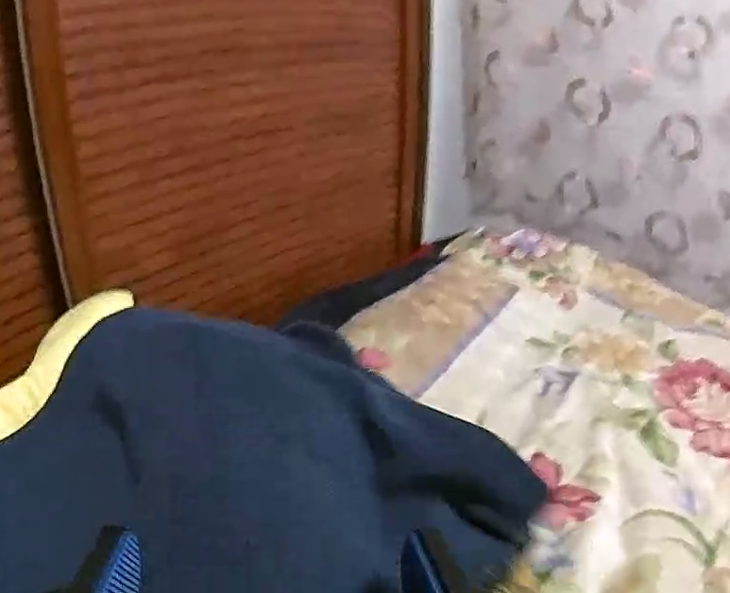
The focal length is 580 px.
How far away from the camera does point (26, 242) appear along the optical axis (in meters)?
0.611

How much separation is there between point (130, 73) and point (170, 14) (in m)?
0.100

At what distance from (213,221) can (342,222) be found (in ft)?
1.046

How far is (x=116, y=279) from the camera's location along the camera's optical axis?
0.739 m

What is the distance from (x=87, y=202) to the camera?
0.670 meters

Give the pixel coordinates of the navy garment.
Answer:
(200,467)

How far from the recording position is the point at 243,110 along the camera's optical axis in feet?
2.743

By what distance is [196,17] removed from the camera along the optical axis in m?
0.716

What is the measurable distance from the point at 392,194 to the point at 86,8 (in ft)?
2.469

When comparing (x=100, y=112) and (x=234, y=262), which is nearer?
(x=100, y=112)

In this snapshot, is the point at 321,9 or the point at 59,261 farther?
the point at 321,9

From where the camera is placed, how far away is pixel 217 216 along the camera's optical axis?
2.816 feet

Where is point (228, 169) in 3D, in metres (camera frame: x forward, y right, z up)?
(0.848, -0.198, 0.194)

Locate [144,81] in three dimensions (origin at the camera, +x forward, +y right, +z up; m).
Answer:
(0.686, -0.270, 0.287)

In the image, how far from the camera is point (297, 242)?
102.5 centimetres

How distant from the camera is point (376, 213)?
3.918ft

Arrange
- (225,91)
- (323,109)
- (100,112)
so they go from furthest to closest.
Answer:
(323,109) → (225,91) → (100,112)

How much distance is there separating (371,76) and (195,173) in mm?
427

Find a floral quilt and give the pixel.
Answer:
(701, 486)
